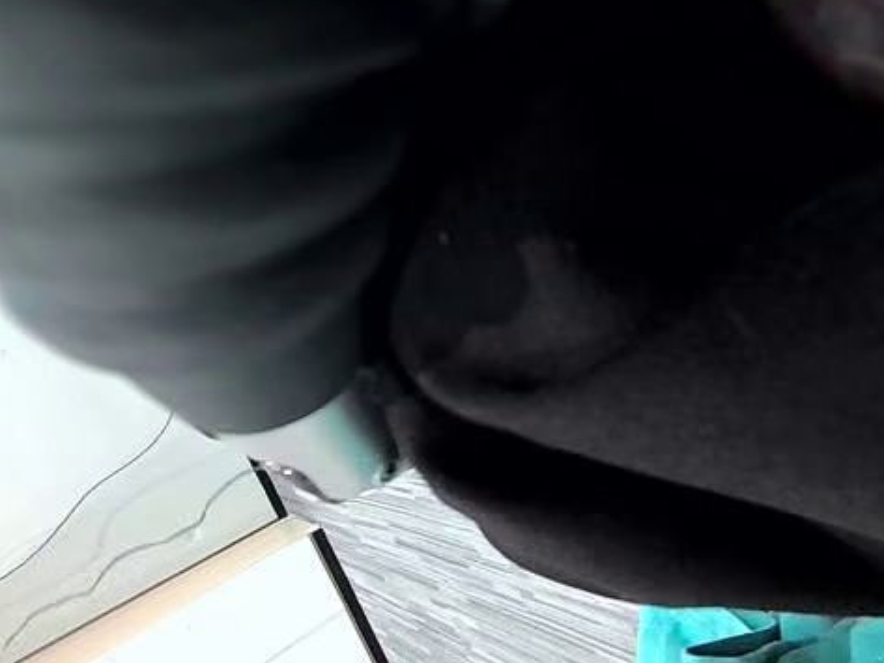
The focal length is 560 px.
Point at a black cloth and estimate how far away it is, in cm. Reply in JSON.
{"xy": [752, 337], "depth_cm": 7.4}
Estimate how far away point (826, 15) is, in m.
0.074
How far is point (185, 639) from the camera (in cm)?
159.7
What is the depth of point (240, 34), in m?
0.041
